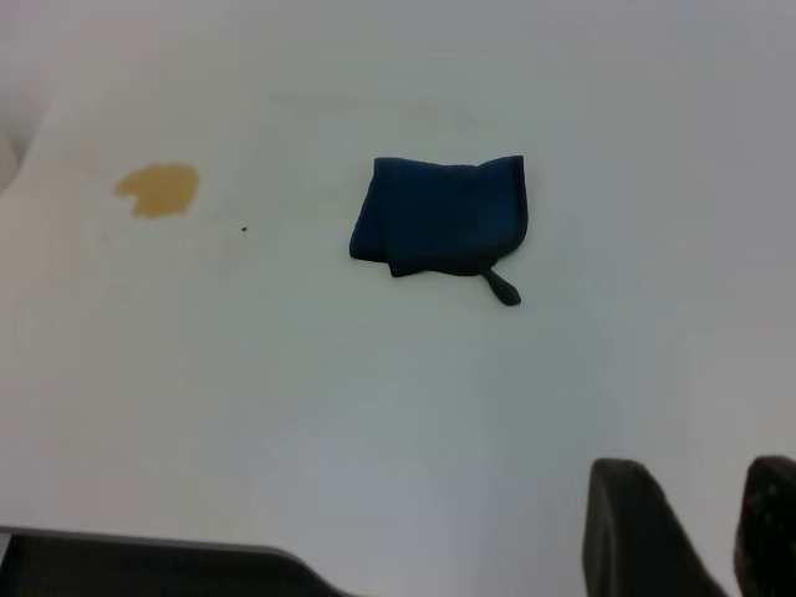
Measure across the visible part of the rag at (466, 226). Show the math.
Actual size ≈ 13.0 cm
Endpoints: (358, 216), (527, 232)
Size in the image = √((527 − 358)² + (232 − 216)²) = 170 px
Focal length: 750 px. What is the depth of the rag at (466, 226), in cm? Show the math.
Depth = focal length × actual size / size in the image = 750 × 13.0 / 170 = 57.4 cm
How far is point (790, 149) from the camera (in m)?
0.622
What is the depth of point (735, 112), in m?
0.649
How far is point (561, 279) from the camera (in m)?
0.563
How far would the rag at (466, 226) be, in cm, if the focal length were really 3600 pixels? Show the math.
Depth = focal length × actual size / size in the image = 3600 × 13.0 / 170 = 275.3 cm
